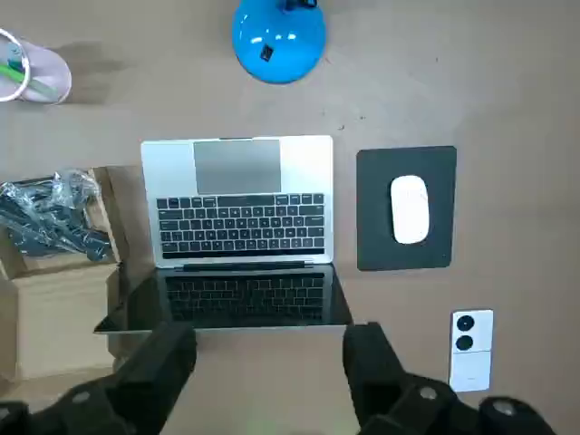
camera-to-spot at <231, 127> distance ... 55.3cm.
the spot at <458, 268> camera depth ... 60.9cm.
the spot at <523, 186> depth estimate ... 57.7cm.
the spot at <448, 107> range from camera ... 54.8cm.
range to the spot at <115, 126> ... 55.2cm.
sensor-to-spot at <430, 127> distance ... 55.5cm.
